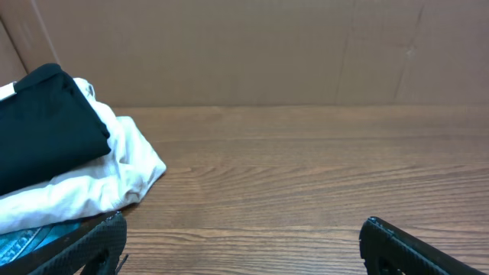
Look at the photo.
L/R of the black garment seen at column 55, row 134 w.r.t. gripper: Left
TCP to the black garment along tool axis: 178 millimeters
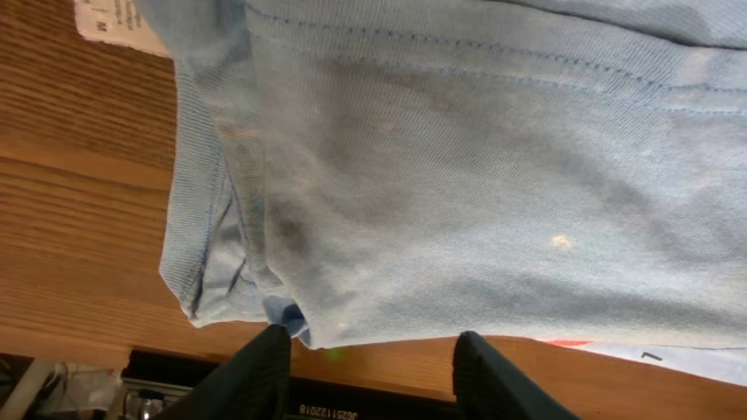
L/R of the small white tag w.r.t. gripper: Left
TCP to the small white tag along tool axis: 40 millimeters
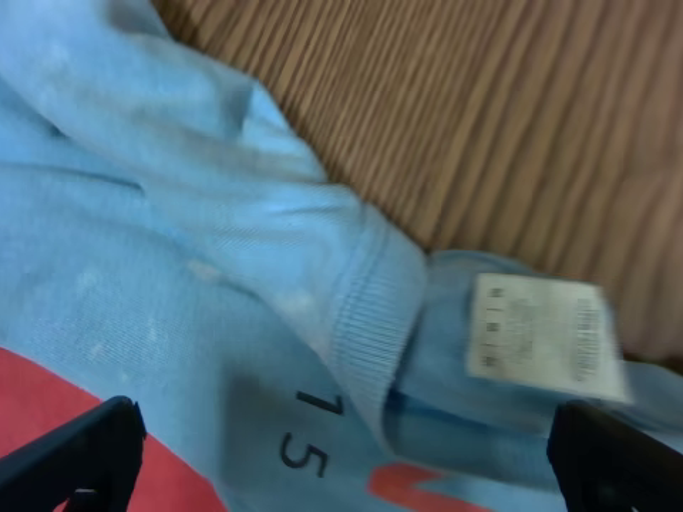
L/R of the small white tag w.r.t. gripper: Right
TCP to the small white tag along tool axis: 23 millimeters
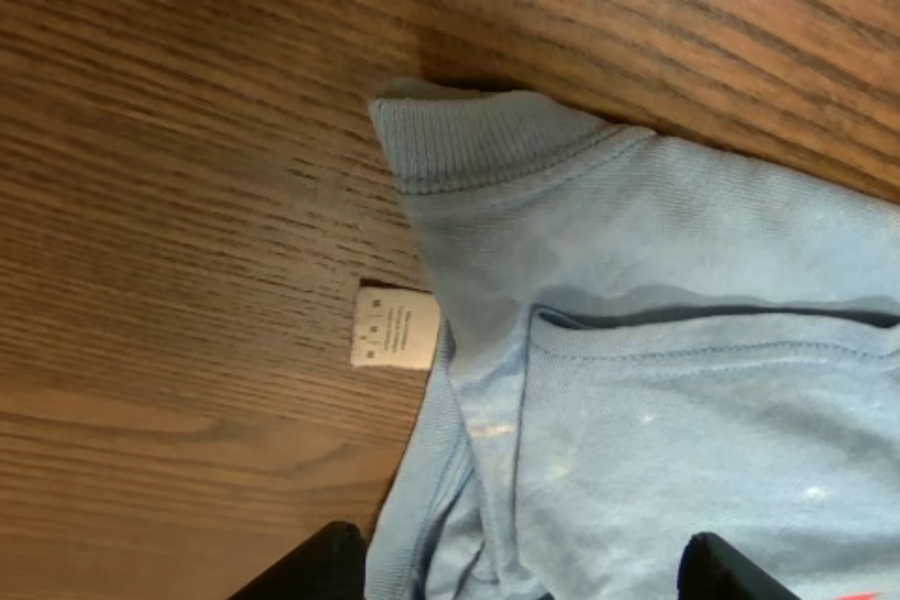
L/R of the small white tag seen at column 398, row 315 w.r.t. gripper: Left
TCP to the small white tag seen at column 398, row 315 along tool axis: 81 millimeters
